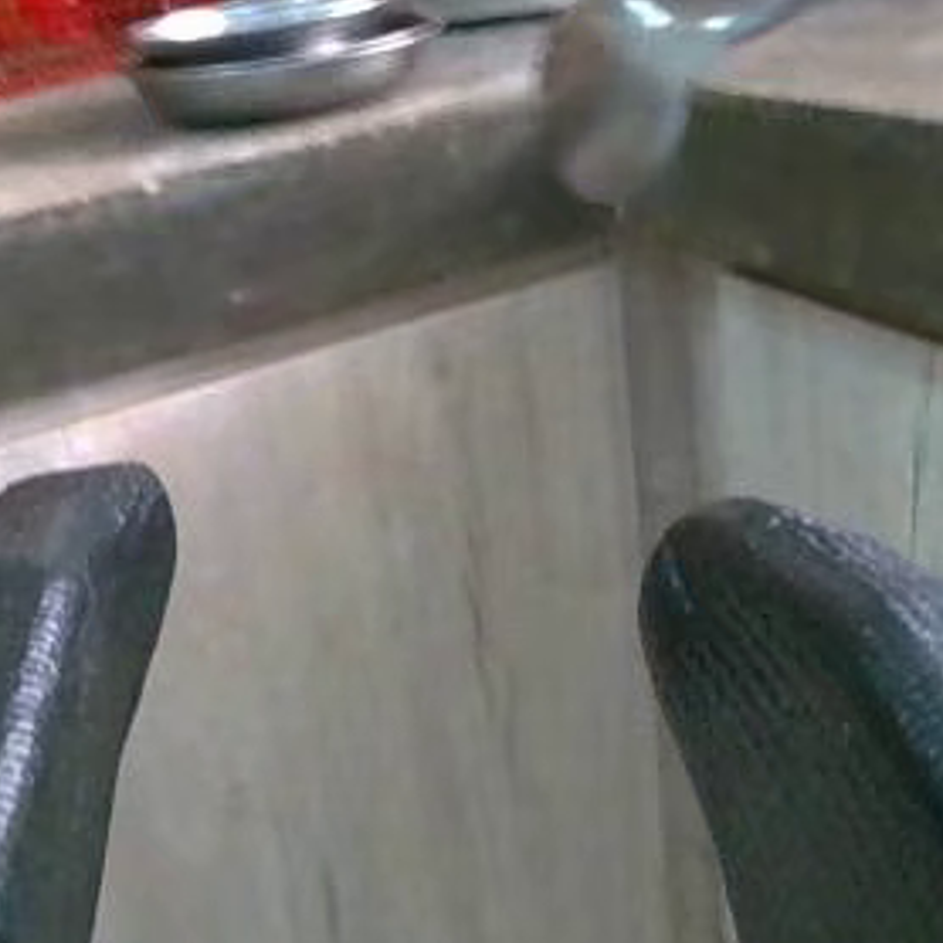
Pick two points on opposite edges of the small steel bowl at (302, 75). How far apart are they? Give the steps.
True size ≈ 12.6 cm
Edges: (152, 101), (419, 55)
Size in pixels = sqrt((419 - 152)^2 + (101 - 55)^2) = 271 px
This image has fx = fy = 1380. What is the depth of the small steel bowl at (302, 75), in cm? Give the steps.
Depth = focal length * true size / size in pixels = 1380 * 12.6 / 271 = 64.2 cm
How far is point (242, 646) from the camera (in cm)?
64.0
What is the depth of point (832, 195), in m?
0.510
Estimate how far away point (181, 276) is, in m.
0.574
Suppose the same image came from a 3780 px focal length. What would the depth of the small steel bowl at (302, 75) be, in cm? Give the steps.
Depth = focal length * true size / size in pixels = 3780 * 12.6 / 271 = 175.7 cm
